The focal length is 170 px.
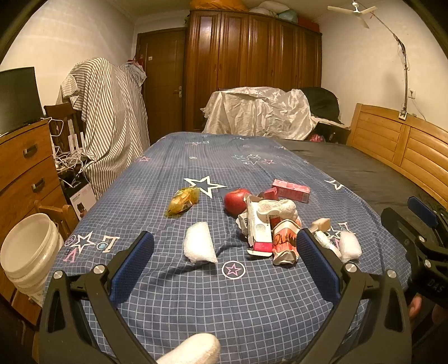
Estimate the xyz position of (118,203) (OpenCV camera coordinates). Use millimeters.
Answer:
(-316, 55, 435)

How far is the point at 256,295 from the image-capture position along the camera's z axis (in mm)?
231

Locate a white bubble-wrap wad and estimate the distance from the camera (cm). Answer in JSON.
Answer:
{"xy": [199, 243], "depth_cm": 29.4}

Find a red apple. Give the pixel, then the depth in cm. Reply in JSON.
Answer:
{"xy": [236, 200], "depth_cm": 43.1}

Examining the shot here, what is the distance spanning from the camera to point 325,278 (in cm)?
6.8

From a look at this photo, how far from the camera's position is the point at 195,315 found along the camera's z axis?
0.634 feet

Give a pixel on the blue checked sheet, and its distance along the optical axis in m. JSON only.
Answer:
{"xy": [196, 302], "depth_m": 0.214}

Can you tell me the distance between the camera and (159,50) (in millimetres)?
2024

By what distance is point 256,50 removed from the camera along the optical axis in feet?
5.794

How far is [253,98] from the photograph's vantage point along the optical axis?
1612 mm

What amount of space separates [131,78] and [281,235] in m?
2.535

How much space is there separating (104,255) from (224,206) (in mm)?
327

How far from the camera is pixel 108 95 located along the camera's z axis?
1095 mm

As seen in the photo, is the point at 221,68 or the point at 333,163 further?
the point at 221,68

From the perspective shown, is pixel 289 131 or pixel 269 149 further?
pixel 289 131

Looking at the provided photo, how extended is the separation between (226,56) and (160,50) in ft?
4.112

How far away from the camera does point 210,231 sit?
37.6cm

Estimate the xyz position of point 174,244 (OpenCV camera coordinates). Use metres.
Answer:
(-0.103, 0.121, 0.329)

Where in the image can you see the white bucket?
(29, 252)

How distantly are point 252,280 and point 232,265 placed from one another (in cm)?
4.9

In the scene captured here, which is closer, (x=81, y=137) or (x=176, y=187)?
(x=176, y=187)
